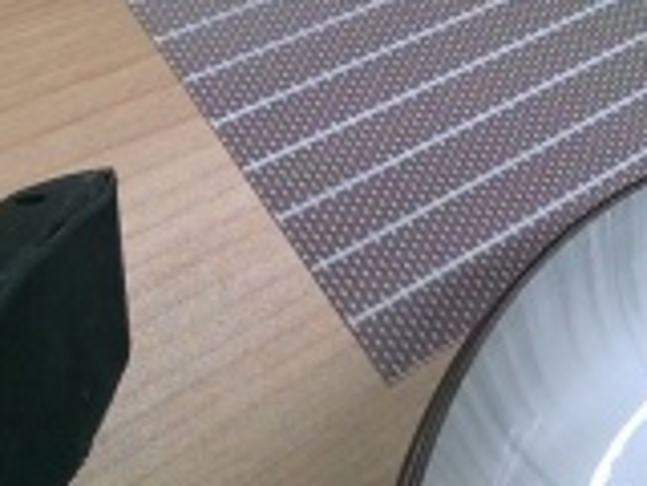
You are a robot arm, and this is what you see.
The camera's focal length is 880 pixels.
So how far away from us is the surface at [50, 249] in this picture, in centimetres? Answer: 8.0 centimetres
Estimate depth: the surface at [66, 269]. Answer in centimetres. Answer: 8.3 centimetres
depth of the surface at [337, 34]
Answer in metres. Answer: 0.196 metres
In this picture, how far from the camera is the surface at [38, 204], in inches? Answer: 3.5 inches
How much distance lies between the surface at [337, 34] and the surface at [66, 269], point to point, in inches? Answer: 5.0 inches
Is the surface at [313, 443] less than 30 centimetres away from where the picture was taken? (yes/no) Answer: yes
